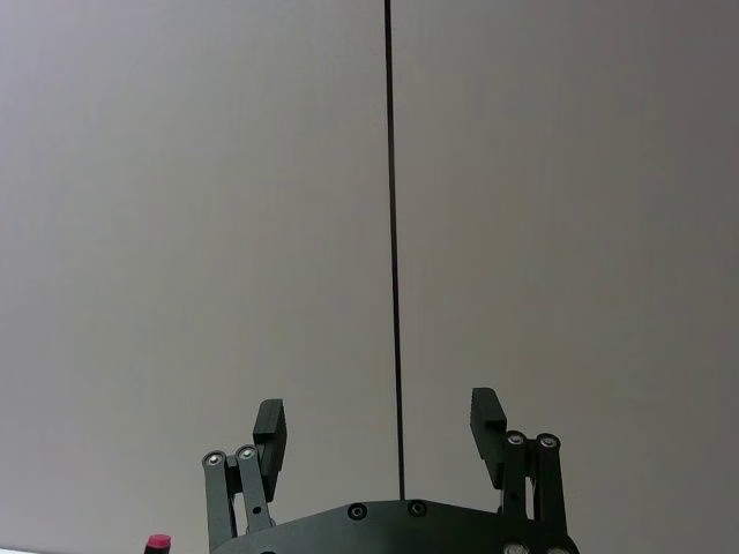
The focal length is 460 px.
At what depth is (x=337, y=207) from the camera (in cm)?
33.7

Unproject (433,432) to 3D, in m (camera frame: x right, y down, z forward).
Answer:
(0.053, 0.124, 0.362)

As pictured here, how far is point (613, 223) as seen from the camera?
0.299 meters

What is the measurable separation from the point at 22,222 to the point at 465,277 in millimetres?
384

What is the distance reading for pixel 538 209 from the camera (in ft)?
1.008

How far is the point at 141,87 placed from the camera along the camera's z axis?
1.136 feet

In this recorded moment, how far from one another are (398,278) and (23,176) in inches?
13.10

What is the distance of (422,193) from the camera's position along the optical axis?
0.322 m

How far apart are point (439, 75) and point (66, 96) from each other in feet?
0.967

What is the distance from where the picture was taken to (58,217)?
0.389 meters

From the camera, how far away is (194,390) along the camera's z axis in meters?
0.402

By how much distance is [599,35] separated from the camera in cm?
27.6

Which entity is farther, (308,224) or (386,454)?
(386,454)

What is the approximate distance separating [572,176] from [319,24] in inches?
7.84

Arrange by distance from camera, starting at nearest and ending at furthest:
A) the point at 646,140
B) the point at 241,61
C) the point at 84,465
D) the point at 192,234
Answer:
1. the point at 646,140
2. the point at 241,61
3. the point at 192,234
4. the point at 84,465

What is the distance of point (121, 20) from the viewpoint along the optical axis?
0.337m

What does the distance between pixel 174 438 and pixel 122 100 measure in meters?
0.295

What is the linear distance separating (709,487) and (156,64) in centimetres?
51.2

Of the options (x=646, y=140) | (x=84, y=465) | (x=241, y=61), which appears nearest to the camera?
(x=646, y=140)

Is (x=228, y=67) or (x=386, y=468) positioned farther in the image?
(x=386, y=468)

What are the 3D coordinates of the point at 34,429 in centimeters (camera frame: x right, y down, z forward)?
(-33.4, 15.3, 45.2)

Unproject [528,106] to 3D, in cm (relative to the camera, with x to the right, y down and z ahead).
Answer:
(10.5, -11.1, 29.4)

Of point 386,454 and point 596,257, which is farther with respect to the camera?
point 386,454
